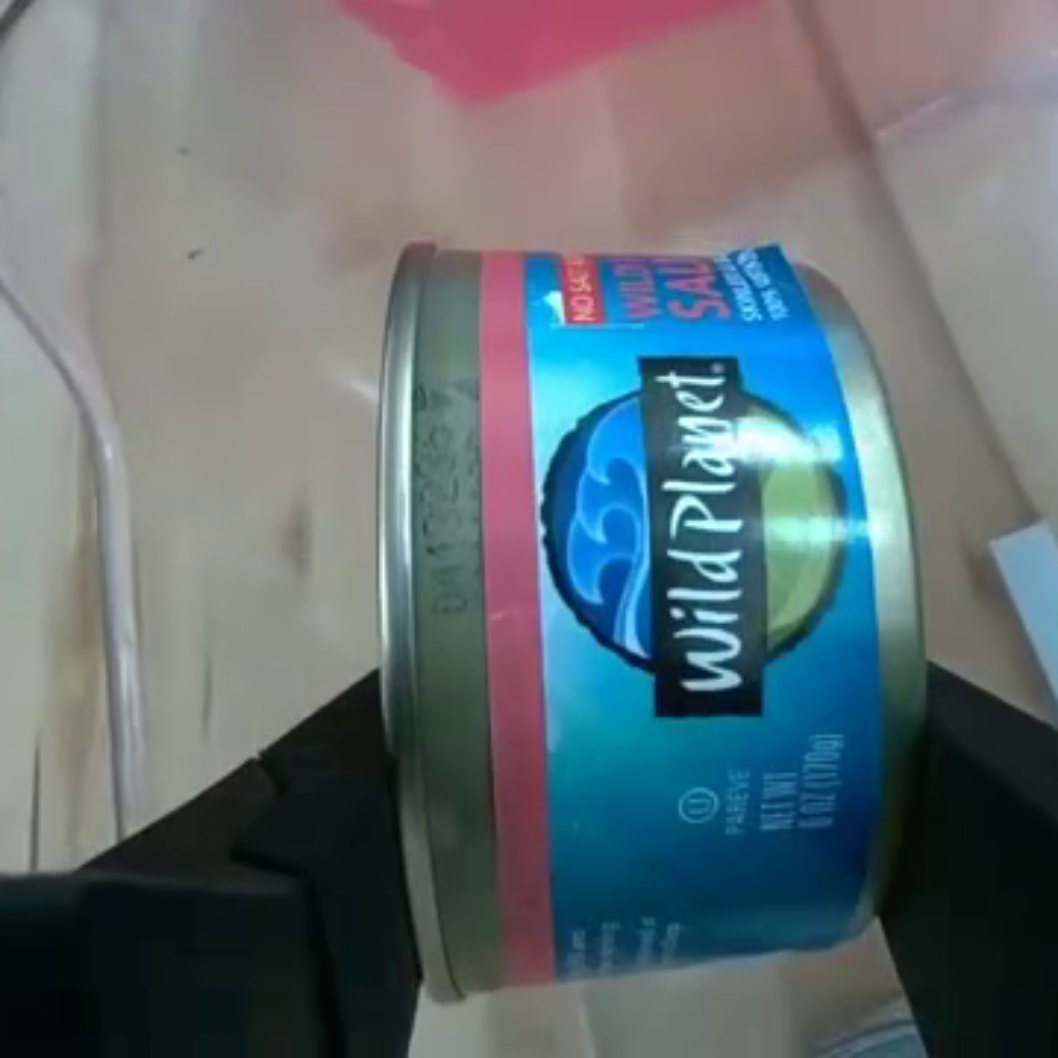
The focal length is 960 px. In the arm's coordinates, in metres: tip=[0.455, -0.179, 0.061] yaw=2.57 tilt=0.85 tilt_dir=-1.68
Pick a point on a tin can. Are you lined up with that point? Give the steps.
Tin can: pixel (648, 621)
Going straight down, the gripper lands at: (659, 682)
Offset right in the image ~ 0.012 m
Offset up in the image ~ -0.002 m
Image right, in the arm's axes = (cos(yaw), sin(yaw)) = (cos(2.57), sin(2.57)) = (-0.841, 0.541)
Image up, in the arm's axes = (-sin(yaw), cos(yaw)) = (-0.541, -0.841)
Move = offset right * image right + offset up * image up = 0.012 * (-0.841, 0.541) + (-0.002) * (-0.541, -0.841) = (-0.009, 0.008) m
Target = tip + move = (0.455, -0.179) + (-0.009, 0.008) = (0.446, -0.171) m
Distance to move = sqrt((-0.009)**2 + 0.008**2) = 0.012 m
Lined up (within 0.02 m)? 0.012 < 0.02, so yes
